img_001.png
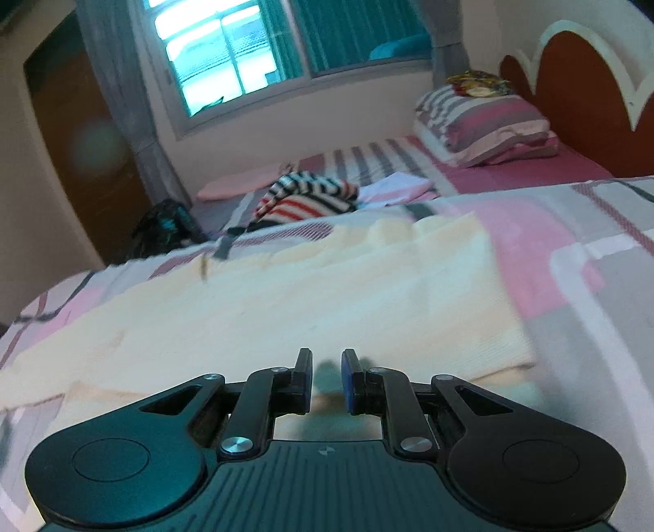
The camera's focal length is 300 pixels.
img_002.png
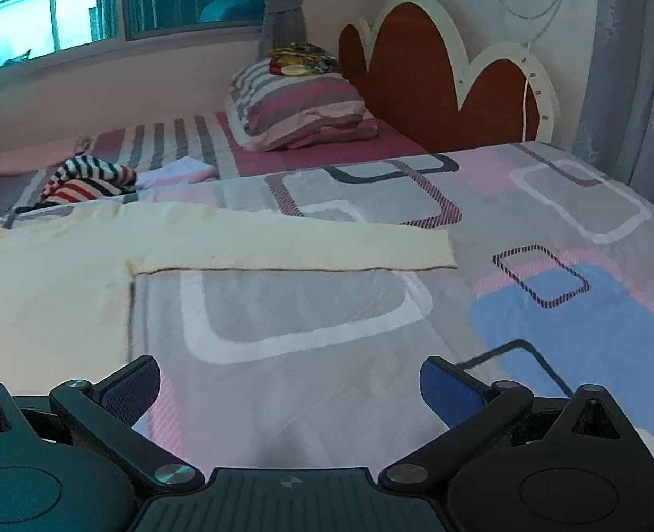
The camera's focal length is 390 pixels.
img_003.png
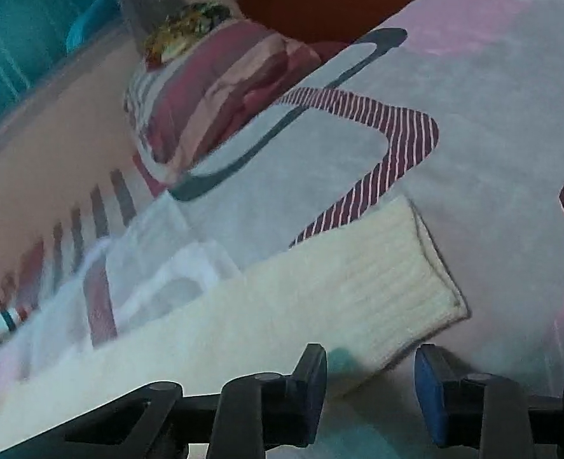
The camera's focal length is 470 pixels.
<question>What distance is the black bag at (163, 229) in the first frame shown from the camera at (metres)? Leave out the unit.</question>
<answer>0.750</answer>
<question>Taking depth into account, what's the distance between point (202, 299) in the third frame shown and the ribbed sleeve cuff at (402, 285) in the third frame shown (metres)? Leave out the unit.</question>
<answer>0.125</answer>
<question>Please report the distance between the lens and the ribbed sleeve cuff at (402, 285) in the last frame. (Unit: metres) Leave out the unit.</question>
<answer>0.191</answer>
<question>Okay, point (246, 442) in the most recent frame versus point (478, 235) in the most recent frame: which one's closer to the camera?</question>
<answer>point (246, 442) in the most recent frame</answer>
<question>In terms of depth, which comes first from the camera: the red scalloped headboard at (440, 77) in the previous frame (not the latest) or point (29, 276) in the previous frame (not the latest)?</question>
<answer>point (29, 276) in the previous frame (not the latest)</answer>
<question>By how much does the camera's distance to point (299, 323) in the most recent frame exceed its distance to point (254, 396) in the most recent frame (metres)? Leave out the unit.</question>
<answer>0.122</answer>
